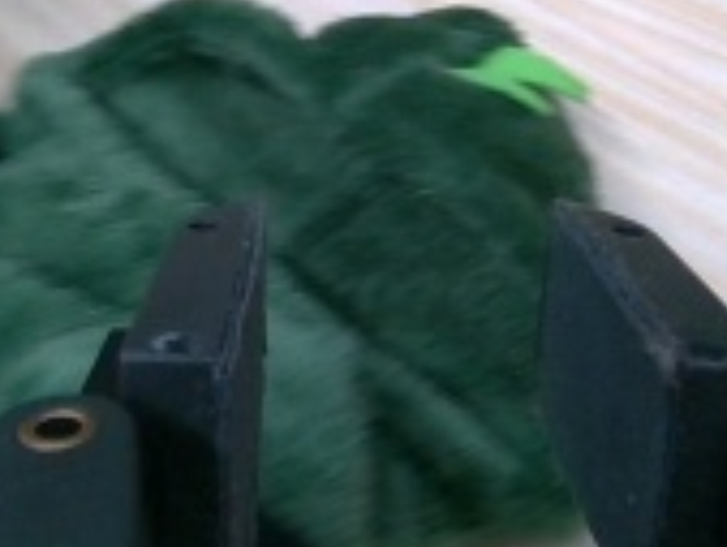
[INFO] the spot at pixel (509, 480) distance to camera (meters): 0.155
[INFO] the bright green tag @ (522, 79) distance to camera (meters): 0.178
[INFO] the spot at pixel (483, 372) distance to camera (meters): 0.162
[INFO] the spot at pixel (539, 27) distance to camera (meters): 0.232
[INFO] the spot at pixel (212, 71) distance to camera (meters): 0.202
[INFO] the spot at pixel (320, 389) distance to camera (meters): 0.129
